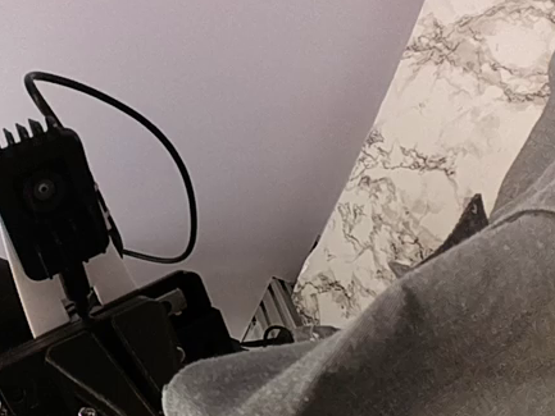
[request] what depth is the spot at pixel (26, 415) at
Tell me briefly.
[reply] The range from the camera to the spot at pixel (26, 415) is 13.8 centimetres.
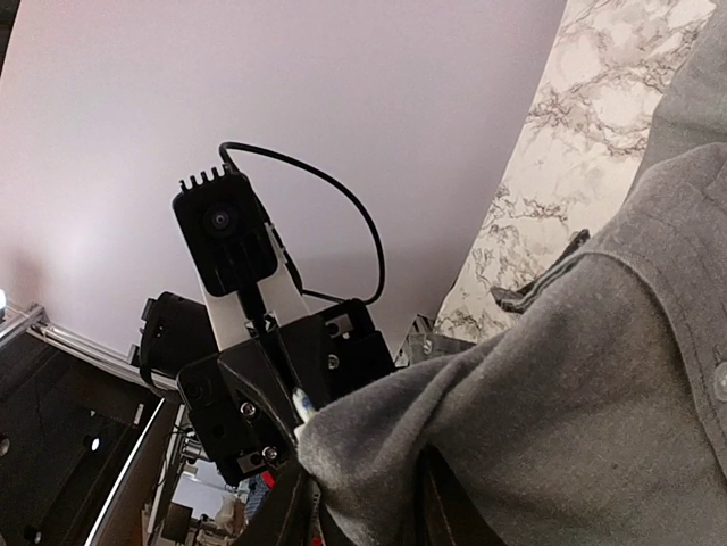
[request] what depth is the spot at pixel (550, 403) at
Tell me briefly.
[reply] The range from the camera to the spot at pixel (550, 403) is 8.8 centimetres.
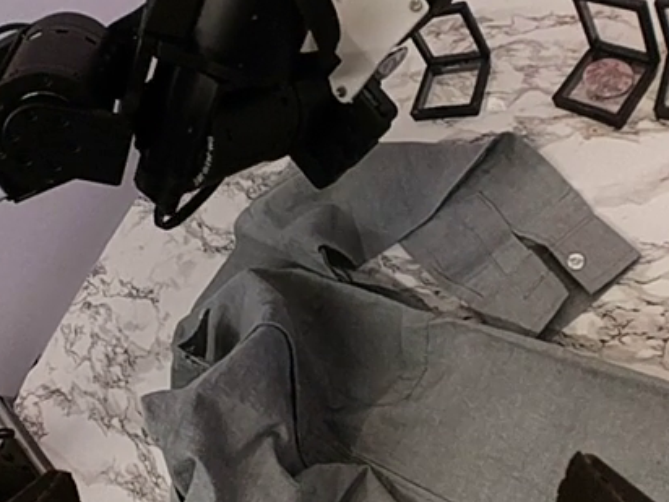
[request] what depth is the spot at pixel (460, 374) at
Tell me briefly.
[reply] The range from the camera to the spot at pixel (460, 374) is 35.2 centimetres.
